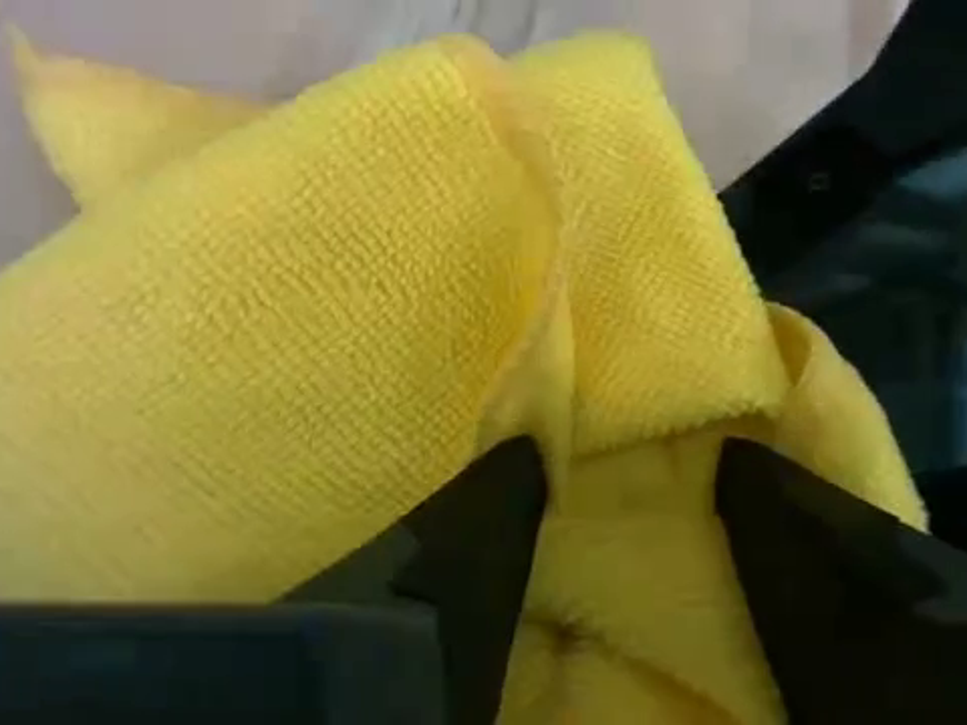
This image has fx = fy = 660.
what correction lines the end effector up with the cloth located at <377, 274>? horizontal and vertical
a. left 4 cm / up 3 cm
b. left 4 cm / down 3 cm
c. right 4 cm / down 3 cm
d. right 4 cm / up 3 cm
a.
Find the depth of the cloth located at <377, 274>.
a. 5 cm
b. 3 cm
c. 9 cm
c.
